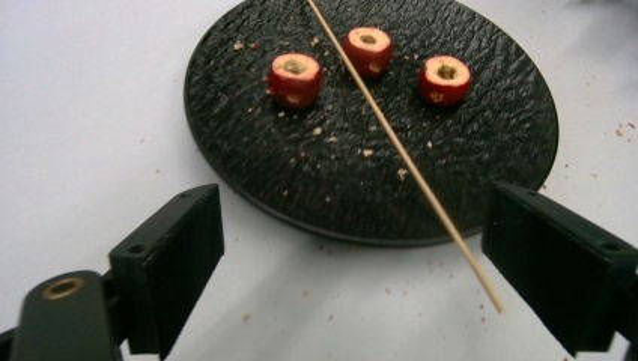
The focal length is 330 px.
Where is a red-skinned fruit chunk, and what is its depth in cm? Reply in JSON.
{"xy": [294, 80], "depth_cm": 17.0}
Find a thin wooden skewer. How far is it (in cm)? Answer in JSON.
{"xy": [446, 221], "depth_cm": 14.0}
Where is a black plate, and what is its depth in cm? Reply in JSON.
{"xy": [301, 172], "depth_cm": 16.0}
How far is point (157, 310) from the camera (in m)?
0.065
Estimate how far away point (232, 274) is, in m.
0.146
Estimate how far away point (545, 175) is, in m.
0.157
